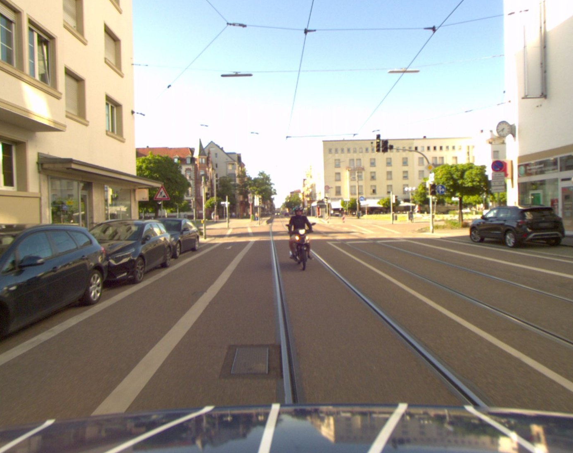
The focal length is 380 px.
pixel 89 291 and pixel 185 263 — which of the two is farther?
pixel 185 263

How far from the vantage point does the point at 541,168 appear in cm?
1965

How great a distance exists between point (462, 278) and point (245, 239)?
15589 millimetres

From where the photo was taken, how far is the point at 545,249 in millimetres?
14102

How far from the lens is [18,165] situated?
36.2 ft

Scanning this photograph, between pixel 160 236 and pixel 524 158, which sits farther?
pixel 524 158

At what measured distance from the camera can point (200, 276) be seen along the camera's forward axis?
33.8ft

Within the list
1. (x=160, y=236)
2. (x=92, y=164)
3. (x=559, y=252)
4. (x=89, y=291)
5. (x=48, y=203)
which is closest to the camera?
(x=89, y=291)

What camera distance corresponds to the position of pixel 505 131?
1951 cm

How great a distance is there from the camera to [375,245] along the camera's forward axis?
17.1 metres

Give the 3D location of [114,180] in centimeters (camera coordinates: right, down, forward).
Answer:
(-697, -187, 1494)

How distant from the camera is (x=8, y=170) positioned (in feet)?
36.3

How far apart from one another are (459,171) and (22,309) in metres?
26.5

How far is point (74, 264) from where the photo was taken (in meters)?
6.12

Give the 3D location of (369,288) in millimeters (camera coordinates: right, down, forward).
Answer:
(1776, 1315, 8154)

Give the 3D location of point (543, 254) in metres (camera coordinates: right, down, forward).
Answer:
(8.65, 0.94, 12.94)

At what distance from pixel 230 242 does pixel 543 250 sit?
14589mm

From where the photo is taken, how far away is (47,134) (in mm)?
11262

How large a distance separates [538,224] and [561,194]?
456 cm

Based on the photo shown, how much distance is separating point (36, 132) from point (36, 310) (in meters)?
8.19

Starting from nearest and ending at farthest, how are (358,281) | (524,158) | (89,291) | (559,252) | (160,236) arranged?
(89,291) < (358,281) < (160,236) < (559,252) < (524,158)

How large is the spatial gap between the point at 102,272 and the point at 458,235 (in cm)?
1901
